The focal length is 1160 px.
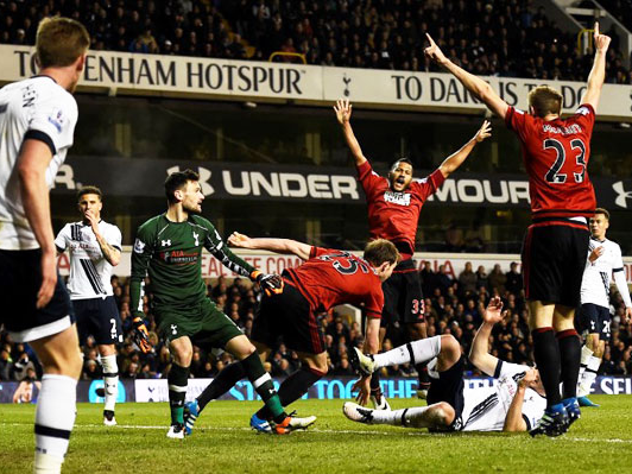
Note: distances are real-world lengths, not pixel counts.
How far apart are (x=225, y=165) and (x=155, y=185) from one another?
210 cm

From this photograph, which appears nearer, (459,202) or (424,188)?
(424,188)

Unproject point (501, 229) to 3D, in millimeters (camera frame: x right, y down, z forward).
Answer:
(5654, -217, 35406)

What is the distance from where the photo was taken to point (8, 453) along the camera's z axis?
8.38 m

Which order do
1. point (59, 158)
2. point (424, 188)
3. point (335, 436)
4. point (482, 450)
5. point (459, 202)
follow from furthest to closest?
point (459, 202) > point (424, 188) > point (335, 436) > point (482, 450) > point (59, 158)

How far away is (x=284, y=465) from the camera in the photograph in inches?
277

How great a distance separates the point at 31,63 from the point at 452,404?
2094cm

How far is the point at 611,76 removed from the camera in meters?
35.5

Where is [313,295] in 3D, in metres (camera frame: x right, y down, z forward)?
(-0.02, 0.49, 9.79)

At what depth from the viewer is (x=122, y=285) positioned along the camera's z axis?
1037 inches

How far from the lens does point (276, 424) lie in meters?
9.62

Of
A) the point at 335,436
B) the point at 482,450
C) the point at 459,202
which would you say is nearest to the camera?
the point at 482,450

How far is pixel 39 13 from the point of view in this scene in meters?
29.4

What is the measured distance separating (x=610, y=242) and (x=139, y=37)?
55.8 ft

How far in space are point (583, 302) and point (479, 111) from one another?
18.3 meters

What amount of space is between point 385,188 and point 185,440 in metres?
4.76

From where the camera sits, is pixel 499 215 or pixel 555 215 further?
pixel 499 215

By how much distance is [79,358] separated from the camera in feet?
18.6

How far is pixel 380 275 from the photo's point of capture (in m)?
9.98

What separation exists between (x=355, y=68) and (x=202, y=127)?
4611 mm

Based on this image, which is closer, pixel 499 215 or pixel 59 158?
pixel 59 158

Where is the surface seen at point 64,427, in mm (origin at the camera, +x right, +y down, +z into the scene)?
(-1193, 902, 5527)

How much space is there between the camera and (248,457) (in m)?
7.52
